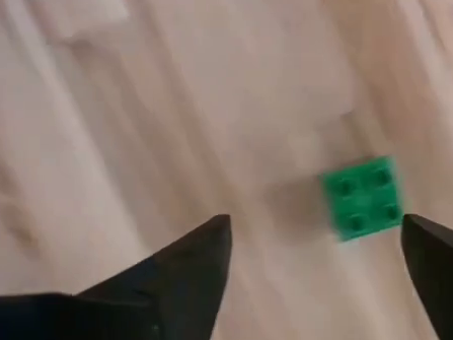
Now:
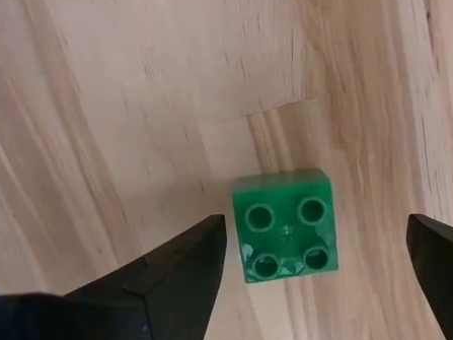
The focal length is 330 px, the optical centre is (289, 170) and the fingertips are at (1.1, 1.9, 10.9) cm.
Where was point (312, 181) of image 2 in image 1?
[375, 162]
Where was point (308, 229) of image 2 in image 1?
[380, 194]
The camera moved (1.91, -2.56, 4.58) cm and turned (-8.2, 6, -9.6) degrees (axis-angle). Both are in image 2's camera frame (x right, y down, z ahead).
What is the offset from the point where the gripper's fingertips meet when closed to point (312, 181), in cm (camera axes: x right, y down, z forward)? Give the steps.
Same point in image 1: (375, 162)
Lens distortion: small
With the camera's turn undone = (375, 162) rotated by (8.2, -6, 9.6) degrees = (344, 127)
Shift in y = 127 - 181 = -54 px
Pixels from centre = 127 - 170 = -43 px
Depth = (focal length · move down - pixels from centre · move ahead) / shift = (330 · (-2.56) - (-43) · 4.58) / (-54) = (-844.8 - (-196.94)) / (-54) = -647.86 / (-54) = 12.0 cm
Right of the camera = (x - centre x) · depth / focal length = (312 - 289) · 12.0 / 330 = 0.8 cm
Down from the camera = (y - centre y) · depth / focal length = (181 - 170) · 12.0 / 330 = 0.4 cm
From the fingertips = (right, down, depth) - fingertips = (0.8, 0.4, 12.0) - (1.1, 1.9, 10.9) = (-0.3, -1.5, 1.1) cm
If I closed now, would that point be between the fingertips? no
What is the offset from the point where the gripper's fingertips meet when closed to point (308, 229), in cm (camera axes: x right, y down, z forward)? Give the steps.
Same point in image 1: (380, 194)
Lens distortion: small
With the camera's turn undone = (380, 194) rotated by (8.2, -6, 9.6) degrees = (342, 158)
Shift in y = 158 - 229 = -71 px
Pixels from centre = 158 - 170 = -12 px
Depth = (focal length · move down - pixels from centre · move ahead) / shift = (330 · (-2.56) - (-12) · 4.58) / (-71) = (-844.8 - (-54.96)) / (-71) = -789.84 / (-71) = 11.1 cm
Right of the camera = (x - centre x) · depth / focal length = (308 - 289) · 11.1 / 330 = 0.6 cm
Down from the camera = (y - centre y) · depth / focal length = (229 - 170) · 11.1 / 330 = 2.0 cm
From the fingertips = (right, down, depth) - fingertips = (0.6, 2.0, 11.1) - (1.1, 1.9, 10.9) = (-0.5, 0.1, 0.2) cm
If I closed now, would that point be between the fingertips? yes
